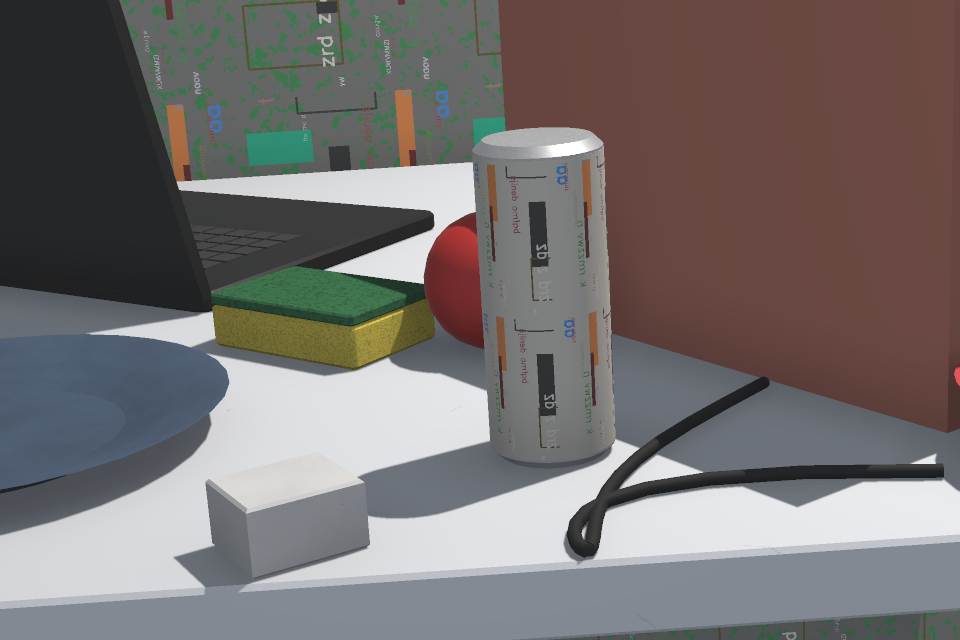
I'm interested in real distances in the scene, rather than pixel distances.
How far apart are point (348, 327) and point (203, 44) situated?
1.913ft

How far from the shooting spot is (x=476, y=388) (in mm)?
780

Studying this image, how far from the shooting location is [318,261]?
40.19 inches

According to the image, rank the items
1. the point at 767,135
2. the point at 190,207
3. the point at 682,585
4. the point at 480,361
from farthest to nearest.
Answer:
the point at 190,207
the point at 480,361
the point at 767,135
the point at 682,585

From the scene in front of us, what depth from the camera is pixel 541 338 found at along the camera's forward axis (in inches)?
25.73

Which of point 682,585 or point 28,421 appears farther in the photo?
point 28,421

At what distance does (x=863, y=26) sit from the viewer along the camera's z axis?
67.6 cm

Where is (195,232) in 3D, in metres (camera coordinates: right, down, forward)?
(-0.192, -0.059, 1.101)

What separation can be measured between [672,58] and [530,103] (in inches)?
4.60

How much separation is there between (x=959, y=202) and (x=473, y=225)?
0.822 feet

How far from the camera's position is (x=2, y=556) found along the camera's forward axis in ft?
2.03

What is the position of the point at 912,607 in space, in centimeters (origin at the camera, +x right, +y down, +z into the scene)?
(15.6, 10.4, 59.1)

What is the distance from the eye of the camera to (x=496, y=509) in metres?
0.63

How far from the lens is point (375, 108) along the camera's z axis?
1346 mm

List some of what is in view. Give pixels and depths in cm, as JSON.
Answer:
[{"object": "sponge", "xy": [323, 316], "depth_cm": 82.1}]

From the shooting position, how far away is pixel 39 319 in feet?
3.13

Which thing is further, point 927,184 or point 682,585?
point 927,184

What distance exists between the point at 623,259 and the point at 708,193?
0.08 meters
